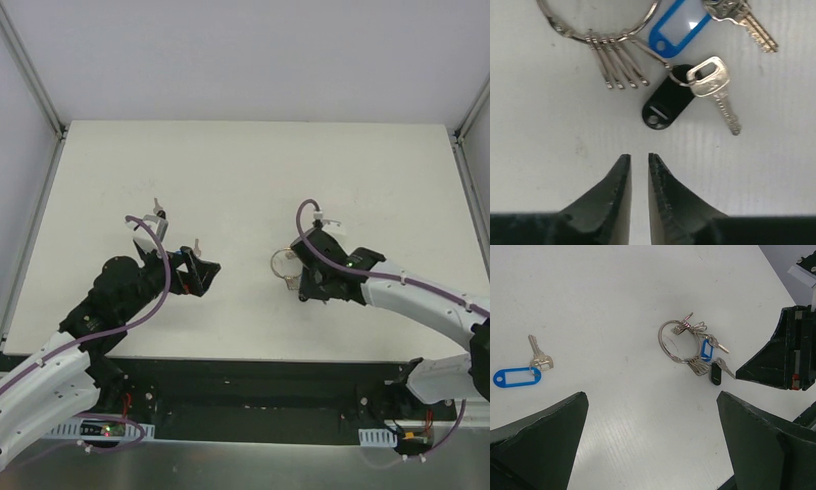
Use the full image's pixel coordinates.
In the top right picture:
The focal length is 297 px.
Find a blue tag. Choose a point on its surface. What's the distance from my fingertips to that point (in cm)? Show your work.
Where the fingertips would meet: at (638, 158), depth ~ 14.9 cm
Blue tag: at (681, 21), depth ~ 17.5 cm
Forward = object depth - fingertip depth = 17.5 - 14.9 = 2.6 cm
Right of the fingertips ~ 2.5 cm
Down from the fingertips ~ -7.8 cm
Straight-line distance = sqrt(forward**2 + right**2 + down**2) = sqrt(2.6**2 + 2.5**2 + (-7.8)**2) = 8.6 cm
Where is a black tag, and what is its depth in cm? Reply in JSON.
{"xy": [667, 107], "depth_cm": 19.2}
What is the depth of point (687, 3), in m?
0.171
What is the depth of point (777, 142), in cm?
19.0
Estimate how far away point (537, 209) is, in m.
0.247
